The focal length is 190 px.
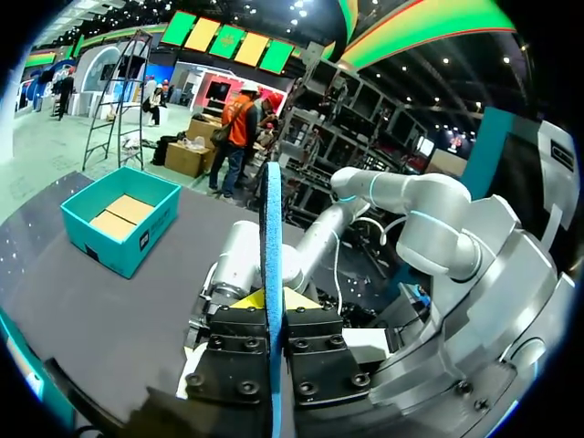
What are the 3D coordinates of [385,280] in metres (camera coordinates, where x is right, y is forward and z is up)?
(1.416, 2.366, -0.880)

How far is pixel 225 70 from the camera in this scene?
4.992 metres

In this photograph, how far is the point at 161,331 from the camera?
0.336 m

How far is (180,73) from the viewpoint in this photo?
4.774 metres

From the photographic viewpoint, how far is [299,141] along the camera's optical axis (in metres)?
2.234

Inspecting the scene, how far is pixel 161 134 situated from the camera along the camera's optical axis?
11.027 ft

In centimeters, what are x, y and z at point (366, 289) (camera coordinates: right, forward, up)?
(96.1, 203.6, -84.6)

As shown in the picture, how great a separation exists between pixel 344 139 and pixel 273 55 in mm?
5484

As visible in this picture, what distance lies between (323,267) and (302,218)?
795 millimetres

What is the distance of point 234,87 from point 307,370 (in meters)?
6.999

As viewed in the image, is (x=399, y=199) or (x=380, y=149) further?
(x=380, y=149)

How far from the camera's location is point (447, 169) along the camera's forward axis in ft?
16.148

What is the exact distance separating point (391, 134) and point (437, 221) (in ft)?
7.650

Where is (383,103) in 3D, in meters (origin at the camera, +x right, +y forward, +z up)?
(1.216, 1.850, 1.415)

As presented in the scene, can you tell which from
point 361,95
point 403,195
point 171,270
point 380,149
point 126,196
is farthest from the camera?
point 380,149

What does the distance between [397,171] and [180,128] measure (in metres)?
4.956

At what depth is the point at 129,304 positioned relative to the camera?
33.7 cm

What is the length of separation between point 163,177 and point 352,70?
615.0 cm

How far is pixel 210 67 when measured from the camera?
485.2 cm

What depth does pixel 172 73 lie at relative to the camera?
4.715 metres

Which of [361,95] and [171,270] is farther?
[361,95]

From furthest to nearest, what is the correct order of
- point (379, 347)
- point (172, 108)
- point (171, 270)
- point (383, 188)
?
point (172, 108), point (379, 347), point (171, 270), point (383, 188)

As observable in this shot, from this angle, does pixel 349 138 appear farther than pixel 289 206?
No
